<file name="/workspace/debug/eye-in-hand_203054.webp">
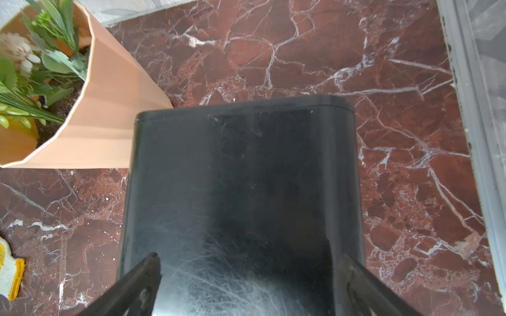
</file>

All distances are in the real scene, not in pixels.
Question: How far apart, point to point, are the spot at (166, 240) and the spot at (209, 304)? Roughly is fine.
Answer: Approximately 2 in.

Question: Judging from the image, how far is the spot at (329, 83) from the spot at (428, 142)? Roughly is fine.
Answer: Approximately 6 in.

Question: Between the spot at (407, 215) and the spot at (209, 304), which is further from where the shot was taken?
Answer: The spot at (407, 215).

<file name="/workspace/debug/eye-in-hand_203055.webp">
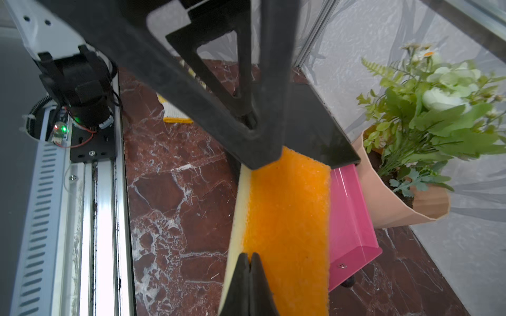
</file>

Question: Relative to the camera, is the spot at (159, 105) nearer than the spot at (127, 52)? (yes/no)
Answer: No.

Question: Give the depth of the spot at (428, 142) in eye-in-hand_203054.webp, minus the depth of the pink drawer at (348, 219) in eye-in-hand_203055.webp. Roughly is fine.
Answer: -3 in.

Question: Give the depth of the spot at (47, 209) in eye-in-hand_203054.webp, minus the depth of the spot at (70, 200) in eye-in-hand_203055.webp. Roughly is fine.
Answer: 4 in.

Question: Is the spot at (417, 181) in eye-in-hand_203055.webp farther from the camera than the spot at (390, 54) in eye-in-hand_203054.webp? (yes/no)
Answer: Yes.

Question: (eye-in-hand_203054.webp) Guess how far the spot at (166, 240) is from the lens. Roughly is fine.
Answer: Approximately 5 in.

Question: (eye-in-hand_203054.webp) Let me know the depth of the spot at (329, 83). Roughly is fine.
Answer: Approximately 12 in.

